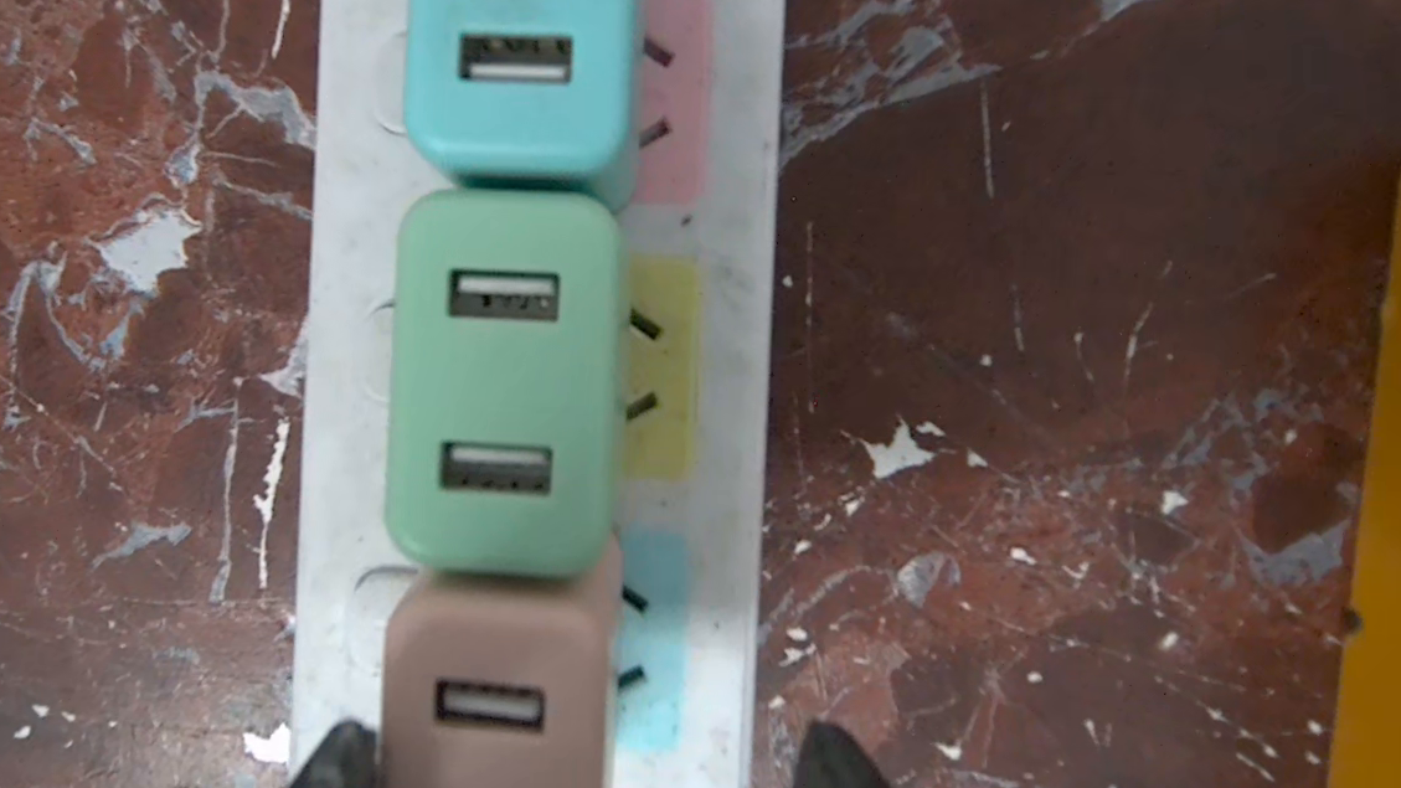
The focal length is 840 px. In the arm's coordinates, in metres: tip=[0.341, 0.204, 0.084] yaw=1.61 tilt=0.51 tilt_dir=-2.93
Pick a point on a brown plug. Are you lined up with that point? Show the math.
Brown plug: pixel (489, 772)
Going straight down, the gripper lands at: (567, 763)
Error right in the picture: about -0.009 m
Error up in the picture: about -0.001 m
Picture right, in the arm's axes = (cos(yaw), sin(yaw)) = (cos(1.61), sin(1.61)) = (-0.039, 0.999)
Picture up, in the arm's axes = (-sin(yaw), cos(yaw)) = (-0.999, -0.039)
Move = error right * picture right + error up * picture up = -0.009 * (-0.039, 0.999) + (-0.001) * (-0.999, -0.039) = (0.001, -0.009) m
Target = tip + move = (0.341, 0.204) + (0.001, -0.009) = (0.342, 0.195) m
Length of the move = sqrt(0.001^2 + (-0.009)^2) = 0.009 m
Lined up (within 0.02 m)? 0.009 < 0.02, so yes
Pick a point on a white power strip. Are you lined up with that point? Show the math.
White power strip: pixel (350, 75)
Going straight down, the gripper lands at: (567, 763)
Error right in the picture: about -0.041 m
Error up in the picture: about 0.086 m
Picture right, in the arm's axes = (cos(yaw), sin(yaw)) = (cos(1.61), sin(1.61)) = (-0.039, 0.999)
Picture up, in the arm's axes = (-sin(yaw), cos(yaw)) = (-0.999, -0.039)
Move = error right * picture right + error up * picture up = -0.041 * (-0.039, 0.999) + 0.086 * (-0.999, -0.039) = (-0.084, -0.044) m
Target = tip + move = (0.341, 0.204) + (-0.084, -0.044) = (0.257, 0.160) m
Length of the move = sqrt((-0.084)^2 + (-0.044)^2) = 0.095 m
Lined up (within 0.02 m)? 0.095 >= 0.02, so no
